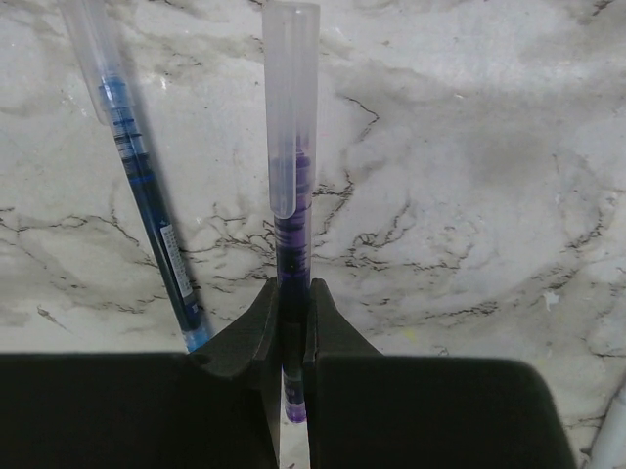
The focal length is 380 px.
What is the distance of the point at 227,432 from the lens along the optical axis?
57 mm

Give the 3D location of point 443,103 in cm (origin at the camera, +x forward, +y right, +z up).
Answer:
(13.9, 4.6, 5.0)

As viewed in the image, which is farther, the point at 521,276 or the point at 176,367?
the point at 521,276

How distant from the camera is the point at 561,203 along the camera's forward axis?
15.1 centimetres

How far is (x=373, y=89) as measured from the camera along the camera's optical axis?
13.8 cm

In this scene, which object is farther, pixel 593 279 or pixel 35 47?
pixel 593 279

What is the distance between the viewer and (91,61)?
134 millimetres

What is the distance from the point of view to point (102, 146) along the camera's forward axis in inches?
5.67

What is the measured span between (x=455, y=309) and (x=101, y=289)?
152 millimetres

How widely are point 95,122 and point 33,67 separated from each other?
0.026 meters

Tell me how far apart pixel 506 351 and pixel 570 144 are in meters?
0.092

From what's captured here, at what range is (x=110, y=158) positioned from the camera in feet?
0.477

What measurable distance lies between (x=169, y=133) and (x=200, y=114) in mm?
14

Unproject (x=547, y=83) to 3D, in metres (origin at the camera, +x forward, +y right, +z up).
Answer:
(0.137, 0.083, 0.056)

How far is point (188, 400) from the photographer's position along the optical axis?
4.4 centimetres

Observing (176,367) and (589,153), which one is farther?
(589,153)

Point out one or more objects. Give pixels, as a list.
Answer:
- dark blue-purple pen (290, 225)
- clear cap (290, 98)

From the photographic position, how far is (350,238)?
15.5 centimetres
